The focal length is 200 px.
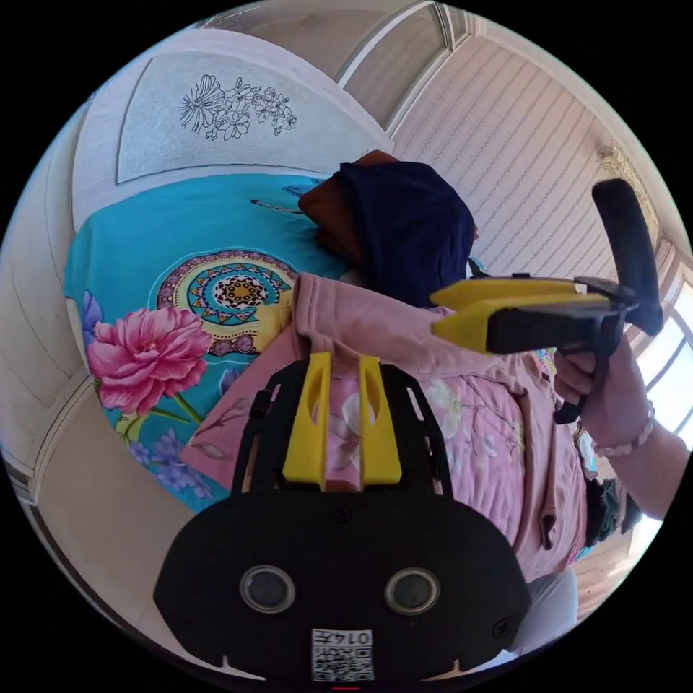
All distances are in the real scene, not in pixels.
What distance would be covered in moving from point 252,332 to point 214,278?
100mm

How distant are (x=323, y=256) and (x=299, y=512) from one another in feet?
1.145

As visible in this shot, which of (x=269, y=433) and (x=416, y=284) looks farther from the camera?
(x=416, y=284)

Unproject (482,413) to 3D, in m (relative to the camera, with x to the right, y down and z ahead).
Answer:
(0.191, 0.085, 0.248)

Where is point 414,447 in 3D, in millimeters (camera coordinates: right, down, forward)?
(24, 35, 69)

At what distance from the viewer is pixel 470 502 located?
6.62 inches

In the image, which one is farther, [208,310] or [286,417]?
[208,310]

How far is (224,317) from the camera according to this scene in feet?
0.599

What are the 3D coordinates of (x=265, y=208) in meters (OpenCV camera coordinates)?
(-0.187, -0.323, 0.361)

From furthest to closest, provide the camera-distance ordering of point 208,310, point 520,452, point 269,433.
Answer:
point 520,452
point 208,310
point 269,433

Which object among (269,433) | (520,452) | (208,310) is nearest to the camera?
(269,433)

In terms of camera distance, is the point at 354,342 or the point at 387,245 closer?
the point at 354,342

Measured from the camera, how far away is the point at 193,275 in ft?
0.636

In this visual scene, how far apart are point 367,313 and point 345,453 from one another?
14.1cm

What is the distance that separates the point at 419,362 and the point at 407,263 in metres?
0.138

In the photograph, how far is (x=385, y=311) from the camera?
0.222 meters

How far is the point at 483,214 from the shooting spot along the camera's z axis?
1.200 m

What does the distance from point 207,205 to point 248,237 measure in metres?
0.180

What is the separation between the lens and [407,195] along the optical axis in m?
0.251

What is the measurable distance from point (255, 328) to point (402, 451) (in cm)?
17.7

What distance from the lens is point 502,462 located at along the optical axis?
0.218 metres

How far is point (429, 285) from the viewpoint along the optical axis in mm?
266

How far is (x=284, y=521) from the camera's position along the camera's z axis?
4.2 cm
